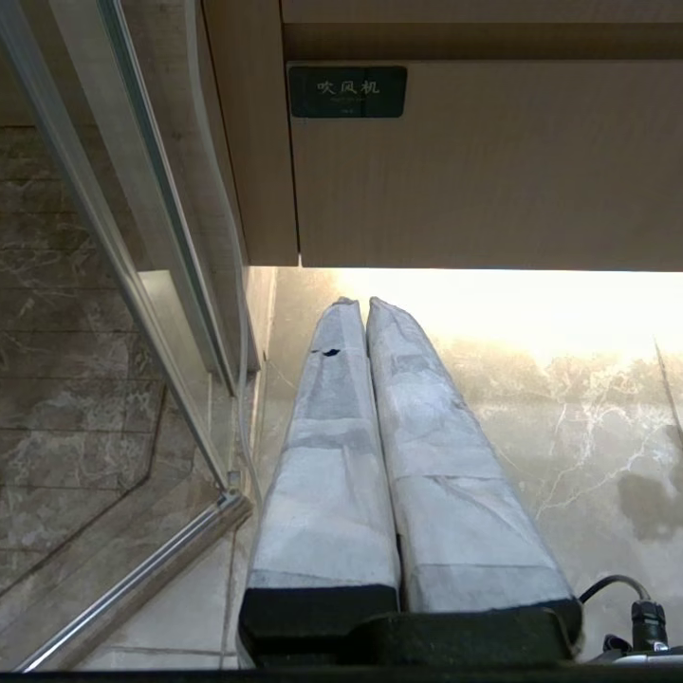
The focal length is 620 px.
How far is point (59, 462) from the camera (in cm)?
75.9
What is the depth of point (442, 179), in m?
0.584
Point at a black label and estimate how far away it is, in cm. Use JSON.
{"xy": [347, 90], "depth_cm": 50.3}
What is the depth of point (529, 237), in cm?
64.4
